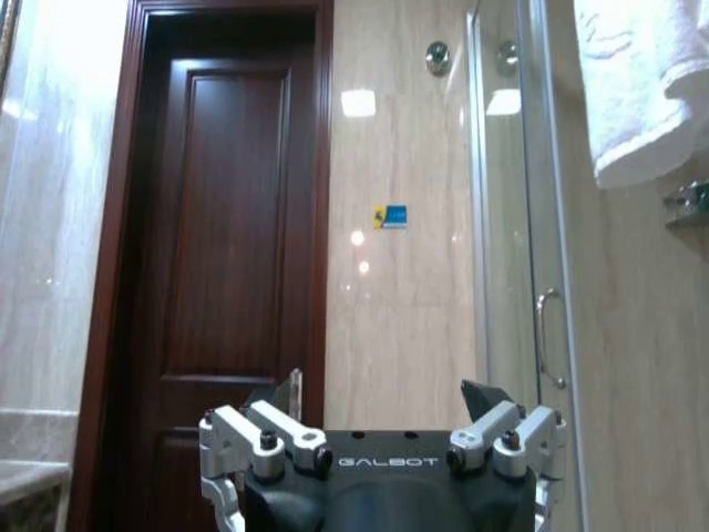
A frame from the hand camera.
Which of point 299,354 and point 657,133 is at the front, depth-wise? point 657,133
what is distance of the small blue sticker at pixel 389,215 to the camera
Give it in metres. 1.25 m
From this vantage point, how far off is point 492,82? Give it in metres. 1.25 m
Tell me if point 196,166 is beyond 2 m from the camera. no
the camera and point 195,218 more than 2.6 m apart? no
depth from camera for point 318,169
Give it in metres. 1.28 m
